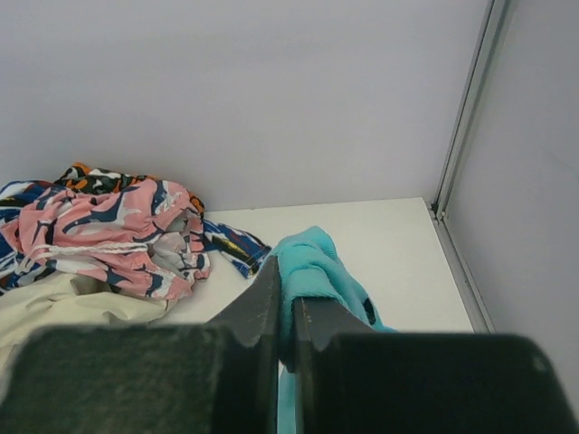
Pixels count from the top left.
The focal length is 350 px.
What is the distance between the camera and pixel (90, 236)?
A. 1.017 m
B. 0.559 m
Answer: B
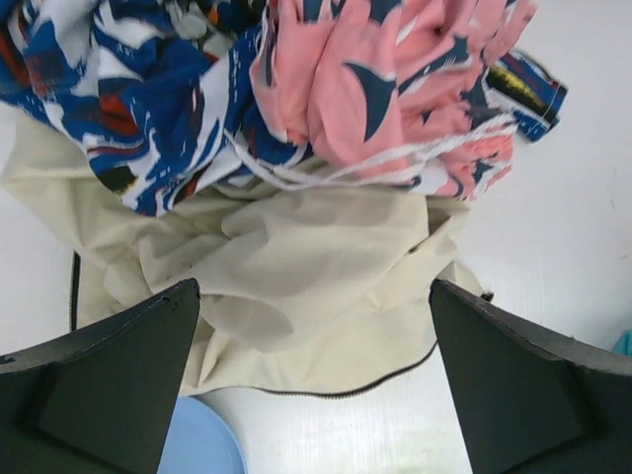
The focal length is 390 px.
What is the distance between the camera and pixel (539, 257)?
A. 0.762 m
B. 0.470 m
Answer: B
